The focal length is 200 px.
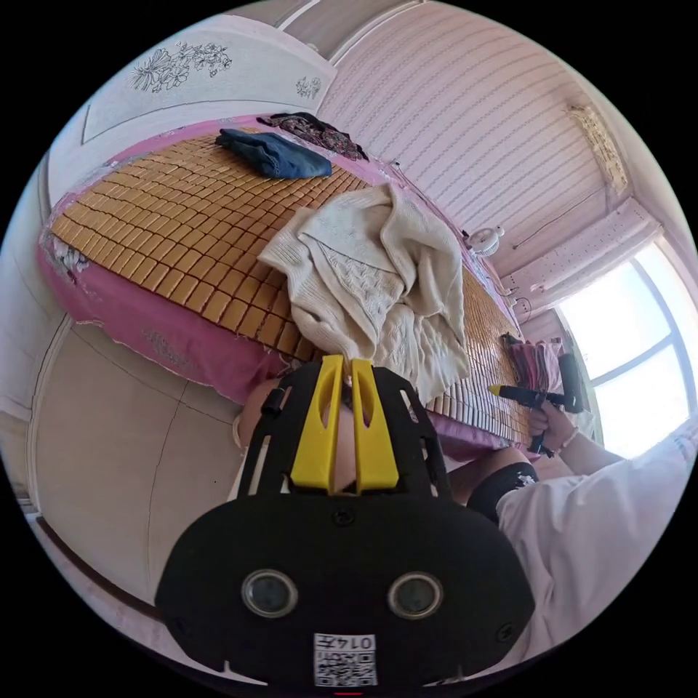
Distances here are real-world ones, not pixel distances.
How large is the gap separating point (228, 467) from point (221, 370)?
42.4 centimetres

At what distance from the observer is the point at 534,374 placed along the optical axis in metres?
0.614

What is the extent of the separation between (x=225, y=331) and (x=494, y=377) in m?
0.649

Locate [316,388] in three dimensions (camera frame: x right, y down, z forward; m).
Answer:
(-0.016, 0.015, 0.094)

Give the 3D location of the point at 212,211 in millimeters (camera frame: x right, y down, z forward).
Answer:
(-206, -215, 216)

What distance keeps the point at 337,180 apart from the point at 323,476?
700mm

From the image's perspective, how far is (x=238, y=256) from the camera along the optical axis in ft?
0.710

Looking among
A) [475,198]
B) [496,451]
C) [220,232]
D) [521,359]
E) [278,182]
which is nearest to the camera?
[220,232]

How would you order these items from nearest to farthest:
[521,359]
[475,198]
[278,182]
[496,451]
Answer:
1. [278,182]
2. [496,451]
3. [521,359]
4. [475,198]

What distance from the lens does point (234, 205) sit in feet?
0.793

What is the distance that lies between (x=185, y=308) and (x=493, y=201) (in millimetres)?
2145

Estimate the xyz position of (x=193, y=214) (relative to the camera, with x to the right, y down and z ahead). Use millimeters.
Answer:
(-225, -202, 197)

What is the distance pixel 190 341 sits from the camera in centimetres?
19.6

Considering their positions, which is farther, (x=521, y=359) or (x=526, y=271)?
(x=526, y=271)

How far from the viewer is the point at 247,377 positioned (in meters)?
0.234

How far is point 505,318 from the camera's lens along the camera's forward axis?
0.980m

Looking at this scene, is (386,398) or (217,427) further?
(217,427)

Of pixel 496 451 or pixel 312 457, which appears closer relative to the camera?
pixel 312 457

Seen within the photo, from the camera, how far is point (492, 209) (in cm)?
125.4

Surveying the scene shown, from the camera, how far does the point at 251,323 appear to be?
0.658ft

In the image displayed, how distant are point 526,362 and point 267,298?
0.886 meters

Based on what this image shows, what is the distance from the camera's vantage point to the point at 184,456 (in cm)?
41.1

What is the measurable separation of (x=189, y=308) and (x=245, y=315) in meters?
0.062
